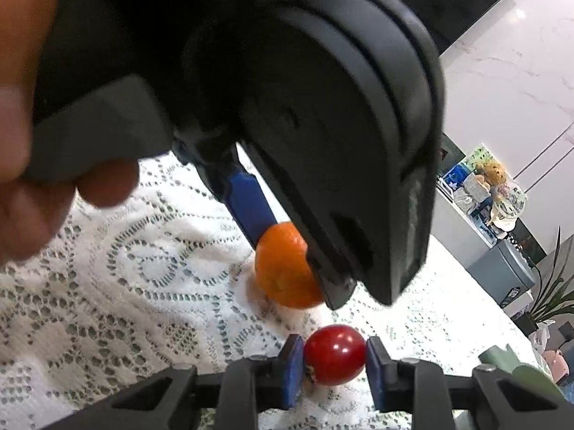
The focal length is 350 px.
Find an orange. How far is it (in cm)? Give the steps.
Position in the image: (284, 277)
Edge pixels: (270, 227), (295, 308)
Size in pixels = √((295 - 270)² + (308 - 227)²) = 85 px
Actual size ≈ 4.1 cm
Depth = focal length · actual size / size in pixels = 350 · 4.1 / 85 = 16.9 cm
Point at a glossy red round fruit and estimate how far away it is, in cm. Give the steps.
Position in the image: (336, 348)
Edge pixels: (334, 325), (334, 385)
Size in pixels = 385 - 325 = 60 px
Actual size ≈ 2.9 cm
Depth = focal length · actual size / size in pixels = 350 · 2.9 / 60 = 16.9 cm
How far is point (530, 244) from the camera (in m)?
1.753
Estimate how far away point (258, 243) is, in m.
0.167
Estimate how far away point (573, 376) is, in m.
2.005
